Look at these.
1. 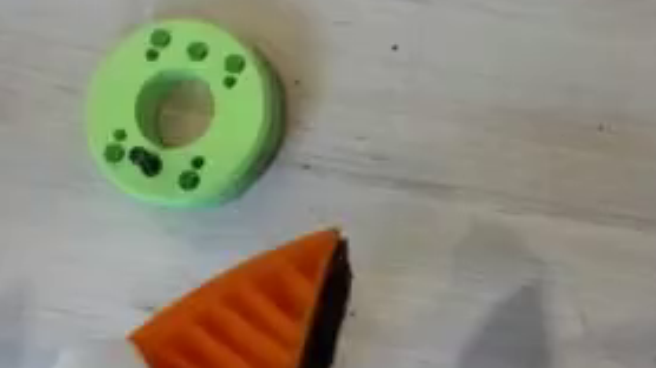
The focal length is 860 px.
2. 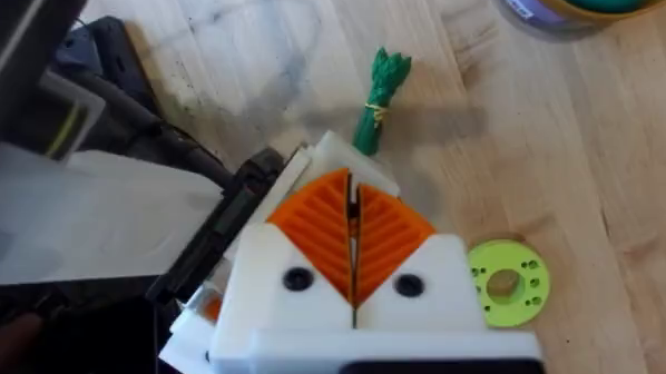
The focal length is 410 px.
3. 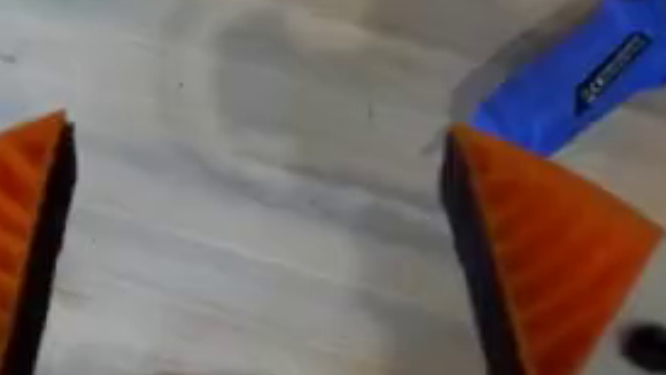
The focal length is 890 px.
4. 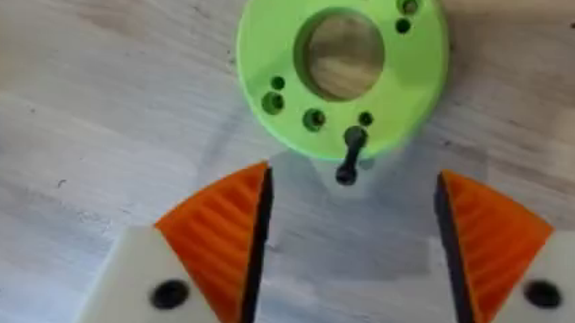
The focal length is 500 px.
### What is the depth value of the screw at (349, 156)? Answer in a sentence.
From the look of it, the screw at (349, 156) is 20.1 cm from the camera.

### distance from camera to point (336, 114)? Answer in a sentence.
The estimated depth of point (336, 114) from the camera is 20.8 cm.

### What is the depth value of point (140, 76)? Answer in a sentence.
Point (140, 76) appears at a camera distance of 24.8 cm.

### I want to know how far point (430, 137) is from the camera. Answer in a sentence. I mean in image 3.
Measured from the camera, point (430, 137) is 50.4 cm away.

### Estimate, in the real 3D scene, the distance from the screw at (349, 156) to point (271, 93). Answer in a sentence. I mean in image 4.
A straight line from the screw at (349, 156) to point (271, 93) would be 4.4 cm long.

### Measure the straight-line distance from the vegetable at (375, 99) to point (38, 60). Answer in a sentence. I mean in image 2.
The actual distance between the vegetable at (375, 99) and point (38, 60) is close to 29.4 cm.

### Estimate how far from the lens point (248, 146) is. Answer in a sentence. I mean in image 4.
The range from the camera to point (248, 146) is 24.0 cm.

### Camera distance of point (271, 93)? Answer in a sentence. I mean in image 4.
The camera sees point (271, 93) at a depth of 21.6 cm.

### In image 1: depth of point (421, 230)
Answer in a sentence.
The estimated depth of point (421, 230) from the camera is 39.8 cm.

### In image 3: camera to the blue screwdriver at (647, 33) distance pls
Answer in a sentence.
The camera is separated from the blue screwdriver at (647, 33) by 45.5 cm.

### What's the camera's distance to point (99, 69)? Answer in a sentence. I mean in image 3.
The distance between the lens and point (99, 69) is 48.1 cm.

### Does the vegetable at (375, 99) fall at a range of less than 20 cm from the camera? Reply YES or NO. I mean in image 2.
NO

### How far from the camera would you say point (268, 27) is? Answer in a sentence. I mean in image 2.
Relative to the camera, point (268, 27) sits at a depth of 39.3 cm.

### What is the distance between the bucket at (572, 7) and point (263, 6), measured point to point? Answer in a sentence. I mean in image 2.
The segment joining the bucket at (572, 7) and point (263, 6) has a length of 26.4 cm.

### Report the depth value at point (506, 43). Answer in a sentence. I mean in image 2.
The distance from the camera to point (506, 43) comes out to 38.1 cm.

